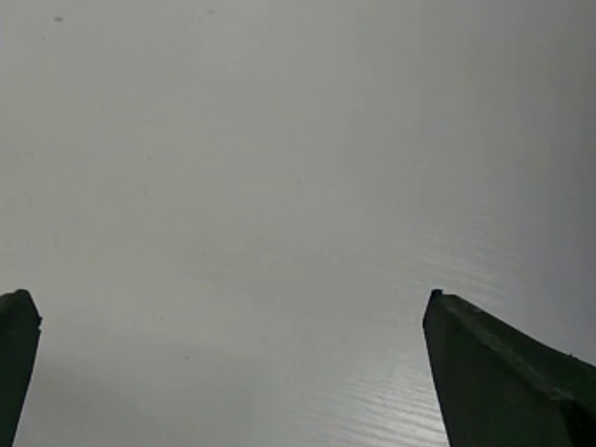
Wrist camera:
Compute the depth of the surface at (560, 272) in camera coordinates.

0.327 meters

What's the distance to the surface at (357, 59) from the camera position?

0.354 meters

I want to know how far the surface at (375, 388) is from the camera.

0.305 meters

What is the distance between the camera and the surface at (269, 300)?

0.314 meters

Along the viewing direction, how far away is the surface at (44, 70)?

0.341 meters

